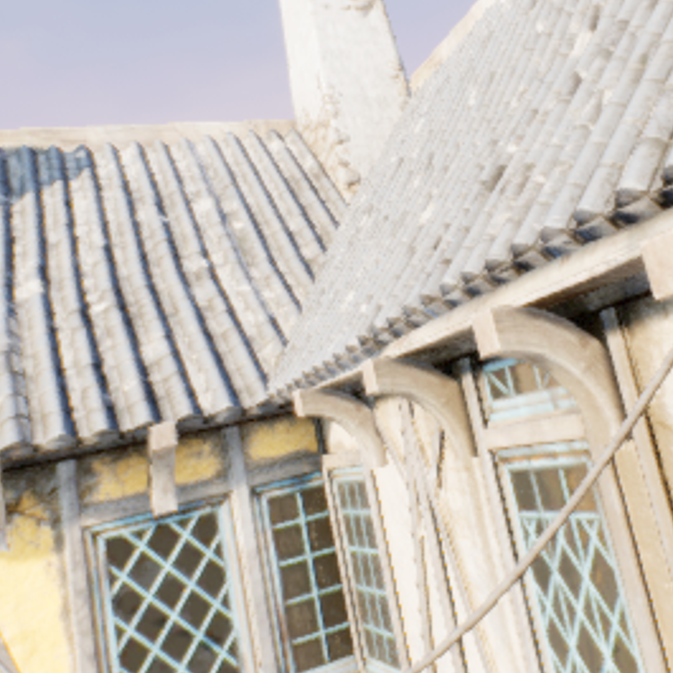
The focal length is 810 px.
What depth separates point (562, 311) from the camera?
3.09 m

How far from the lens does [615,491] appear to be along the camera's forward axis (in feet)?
9.87

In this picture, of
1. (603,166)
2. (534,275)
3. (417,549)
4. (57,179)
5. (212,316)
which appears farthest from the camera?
(57,179)

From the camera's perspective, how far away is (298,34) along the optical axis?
8.45 m

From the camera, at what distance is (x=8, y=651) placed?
17.7 ft

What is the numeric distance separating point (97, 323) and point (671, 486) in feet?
14.5

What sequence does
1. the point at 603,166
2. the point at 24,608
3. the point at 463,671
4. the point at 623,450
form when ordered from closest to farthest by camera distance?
the point at 603,166 → the point at 623,450 → the point at 463,671 → the point at 24,608

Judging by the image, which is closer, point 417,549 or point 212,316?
point 417,549

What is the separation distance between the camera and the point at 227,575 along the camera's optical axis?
5867 millimetres

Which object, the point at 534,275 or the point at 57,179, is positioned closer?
the point at 534,275

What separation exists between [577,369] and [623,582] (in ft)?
2.70

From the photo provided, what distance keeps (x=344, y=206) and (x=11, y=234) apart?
286 cm

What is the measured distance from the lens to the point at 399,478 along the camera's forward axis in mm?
4952

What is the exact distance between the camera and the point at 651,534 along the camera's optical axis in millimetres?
2911

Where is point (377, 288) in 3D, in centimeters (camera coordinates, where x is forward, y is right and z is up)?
(445, 24, 29)

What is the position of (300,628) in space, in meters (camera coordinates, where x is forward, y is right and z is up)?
(5.96, -0.20, -1.94)

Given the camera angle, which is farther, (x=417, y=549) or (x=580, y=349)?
(x=417, y=549)

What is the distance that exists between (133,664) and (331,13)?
6061mm

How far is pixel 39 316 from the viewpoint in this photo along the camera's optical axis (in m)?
6.00

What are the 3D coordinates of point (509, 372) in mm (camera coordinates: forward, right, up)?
(3620, 783, -141)

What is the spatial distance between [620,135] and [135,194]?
19.2 feet

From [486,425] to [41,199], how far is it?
497 cm

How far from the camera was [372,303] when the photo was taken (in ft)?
13.9
